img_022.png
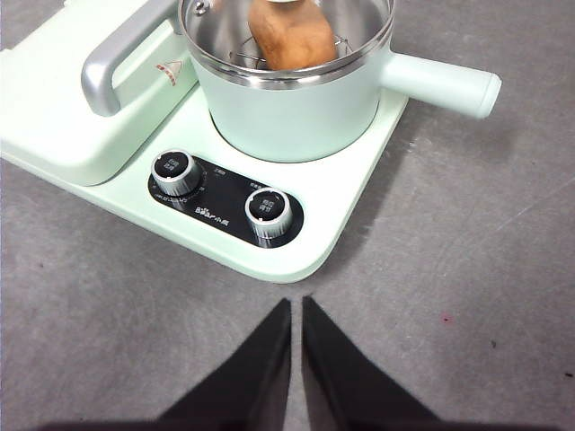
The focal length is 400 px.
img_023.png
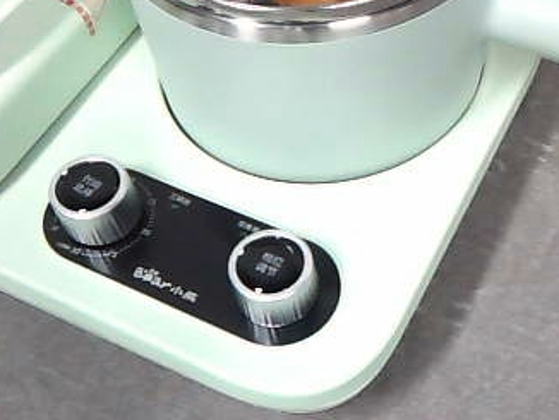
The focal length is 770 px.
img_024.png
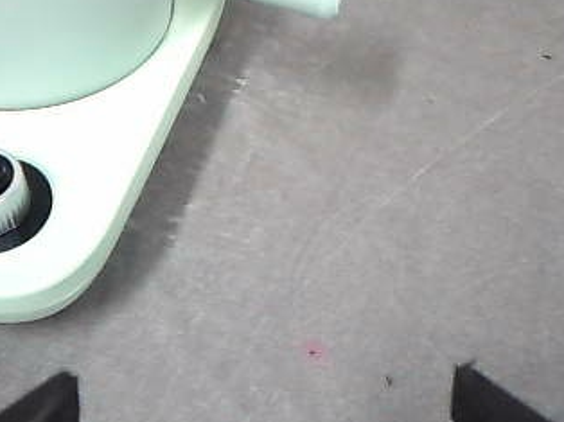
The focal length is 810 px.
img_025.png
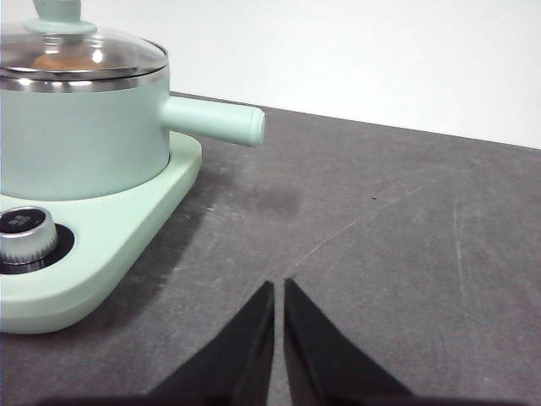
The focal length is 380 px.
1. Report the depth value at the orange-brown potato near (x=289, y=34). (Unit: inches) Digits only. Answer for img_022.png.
11.6
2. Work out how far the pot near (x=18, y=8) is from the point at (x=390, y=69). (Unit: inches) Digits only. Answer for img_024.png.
9.5
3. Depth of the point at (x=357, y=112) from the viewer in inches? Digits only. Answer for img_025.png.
27.7
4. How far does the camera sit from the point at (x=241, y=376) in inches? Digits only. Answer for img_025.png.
2.8
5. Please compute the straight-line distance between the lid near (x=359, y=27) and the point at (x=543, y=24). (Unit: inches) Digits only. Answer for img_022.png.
11.9
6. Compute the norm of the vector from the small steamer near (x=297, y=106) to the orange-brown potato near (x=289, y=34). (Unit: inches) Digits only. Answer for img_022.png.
2.3
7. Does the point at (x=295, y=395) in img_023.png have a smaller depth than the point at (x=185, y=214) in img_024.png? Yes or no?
yes
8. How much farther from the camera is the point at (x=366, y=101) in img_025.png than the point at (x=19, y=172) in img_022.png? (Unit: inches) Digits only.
10.6
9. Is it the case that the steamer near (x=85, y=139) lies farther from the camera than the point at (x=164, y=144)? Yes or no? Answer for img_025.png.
no
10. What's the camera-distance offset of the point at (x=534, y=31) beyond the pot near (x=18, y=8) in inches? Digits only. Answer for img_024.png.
8.0
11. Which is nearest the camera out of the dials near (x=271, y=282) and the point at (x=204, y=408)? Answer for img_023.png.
dials near (x=271, y=282)
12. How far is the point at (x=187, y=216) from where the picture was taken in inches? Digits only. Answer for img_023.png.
13.1
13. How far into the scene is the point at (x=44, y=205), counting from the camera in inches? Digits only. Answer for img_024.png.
13.4
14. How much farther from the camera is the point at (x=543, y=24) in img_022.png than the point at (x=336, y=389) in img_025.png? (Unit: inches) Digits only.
16.4
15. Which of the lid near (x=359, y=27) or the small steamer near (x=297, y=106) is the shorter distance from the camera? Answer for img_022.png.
small steamer
